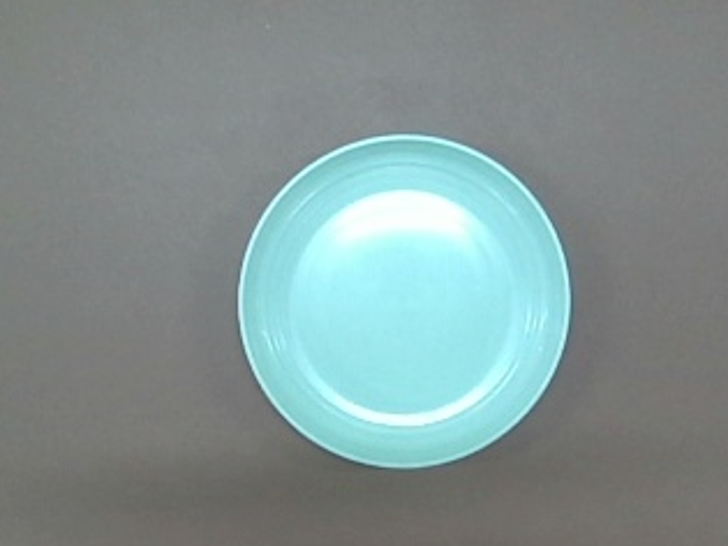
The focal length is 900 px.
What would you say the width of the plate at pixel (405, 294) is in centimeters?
Approximately 19.7 centimetres
